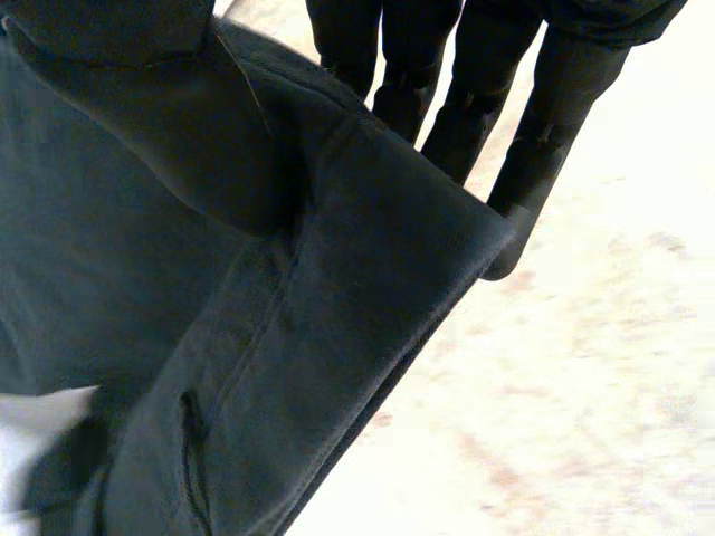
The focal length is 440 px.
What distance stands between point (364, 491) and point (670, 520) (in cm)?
44.1

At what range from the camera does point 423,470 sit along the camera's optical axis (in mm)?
712

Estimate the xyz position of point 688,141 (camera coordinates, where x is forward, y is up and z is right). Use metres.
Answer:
(0.601, 0.170, 0.462)

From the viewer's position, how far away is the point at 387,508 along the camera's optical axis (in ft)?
2.402

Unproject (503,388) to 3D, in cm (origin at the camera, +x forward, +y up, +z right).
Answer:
(67.6, -19.1, 23.1)

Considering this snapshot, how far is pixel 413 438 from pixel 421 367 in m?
0.116

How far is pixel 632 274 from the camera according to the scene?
623 mm

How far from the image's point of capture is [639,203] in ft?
2.043

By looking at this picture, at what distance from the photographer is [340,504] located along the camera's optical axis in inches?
30.01

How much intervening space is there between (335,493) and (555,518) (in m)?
0.352

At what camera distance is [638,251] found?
0.622 metres

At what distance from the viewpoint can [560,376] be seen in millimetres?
650

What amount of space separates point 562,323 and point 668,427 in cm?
19.0

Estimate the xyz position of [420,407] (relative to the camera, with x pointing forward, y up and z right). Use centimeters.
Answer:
(71.9, -23.4, 11.0)

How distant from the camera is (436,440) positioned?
0.708m

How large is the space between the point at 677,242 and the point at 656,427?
0.257 m

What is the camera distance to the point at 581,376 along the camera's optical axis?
640mm

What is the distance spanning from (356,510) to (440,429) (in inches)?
8.36
